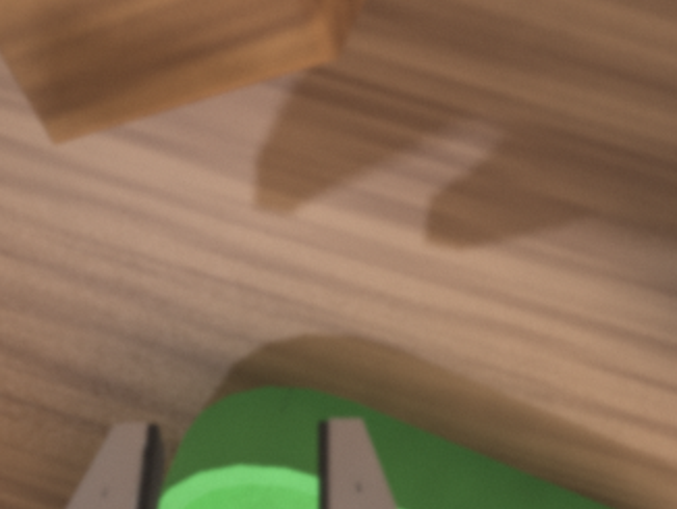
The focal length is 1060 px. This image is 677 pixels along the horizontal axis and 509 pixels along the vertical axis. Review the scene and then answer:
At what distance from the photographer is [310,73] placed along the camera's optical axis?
138mm

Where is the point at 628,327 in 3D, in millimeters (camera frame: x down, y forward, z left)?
(10, 152, -42)

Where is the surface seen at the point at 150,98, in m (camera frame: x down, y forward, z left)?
(-0.017, 0.117, 0.021)

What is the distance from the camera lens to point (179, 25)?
0.112 meters

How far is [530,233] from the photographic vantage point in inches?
5.75

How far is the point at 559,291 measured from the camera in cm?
15.1

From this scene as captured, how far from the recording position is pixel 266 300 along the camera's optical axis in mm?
161

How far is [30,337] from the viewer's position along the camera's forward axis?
17.6 cm

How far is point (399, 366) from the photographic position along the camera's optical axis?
16.4cm

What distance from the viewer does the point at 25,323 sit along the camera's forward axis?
0.570ft

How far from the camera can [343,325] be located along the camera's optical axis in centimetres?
16.1
